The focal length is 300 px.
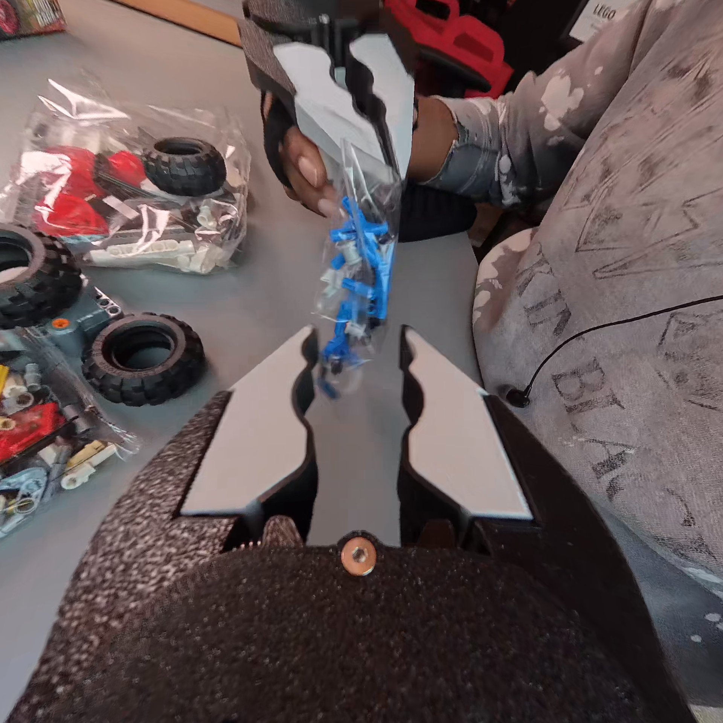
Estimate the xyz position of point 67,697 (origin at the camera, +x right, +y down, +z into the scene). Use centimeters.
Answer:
(-3.8, 4.4, 3.9)

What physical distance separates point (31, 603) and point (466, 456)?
7.11 inches

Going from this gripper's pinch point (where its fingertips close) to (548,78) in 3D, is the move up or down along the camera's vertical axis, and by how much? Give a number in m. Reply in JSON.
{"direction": "up", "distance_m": 0.257}

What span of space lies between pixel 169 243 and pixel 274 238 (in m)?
0.095

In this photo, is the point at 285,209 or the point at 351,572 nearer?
the point at 351,572

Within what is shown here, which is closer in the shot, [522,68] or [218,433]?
[218,433]

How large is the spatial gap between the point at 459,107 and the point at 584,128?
12.2 cm

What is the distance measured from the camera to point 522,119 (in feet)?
1.025

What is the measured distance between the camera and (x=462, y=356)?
26.4cm

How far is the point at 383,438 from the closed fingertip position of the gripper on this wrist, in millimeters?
84

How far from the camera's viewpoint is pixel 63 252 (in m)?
0.156

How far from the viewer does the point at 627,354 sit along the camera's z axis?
167 millimetres

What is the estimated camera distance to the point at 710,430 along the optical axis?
0.137m

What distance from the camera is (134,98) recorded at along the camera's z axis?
1.091 ft

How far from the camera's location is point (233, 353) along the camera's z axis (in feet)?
0.671

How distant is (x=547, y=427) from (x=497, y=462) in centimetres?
15.2

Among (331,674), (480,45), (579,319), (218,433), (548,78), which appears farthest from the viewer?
(480,45)

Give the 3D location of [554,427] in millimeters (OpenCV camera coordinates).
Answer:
(122, 42, 192)

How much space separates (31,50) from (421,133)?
1.394 feet

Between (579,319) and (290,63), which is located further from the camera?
(579,319)

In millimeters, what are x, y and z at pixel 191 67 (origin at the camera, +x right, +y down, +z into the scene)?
(-228, -394, 407)

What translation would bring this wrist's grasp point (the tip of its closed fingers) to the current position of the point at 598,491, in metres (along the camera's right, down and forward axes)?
(0.133, 0.087, 0.017)

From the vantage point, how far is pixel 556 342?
205mm

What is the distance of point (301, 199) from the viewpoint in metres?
0.206

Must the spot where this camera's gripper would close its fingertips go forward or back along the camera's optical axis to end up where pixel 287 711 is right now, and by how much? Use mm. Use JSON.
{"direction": "back", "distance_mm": 115}

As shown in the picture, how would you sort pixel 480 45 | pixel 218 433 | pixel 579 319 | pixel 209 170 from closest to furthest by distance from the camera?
pixel 218 433 < pixel 579 319 < pixel 209 170 < pixel 480 45

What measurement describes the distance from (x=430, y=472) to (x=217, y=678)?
0.049 metres
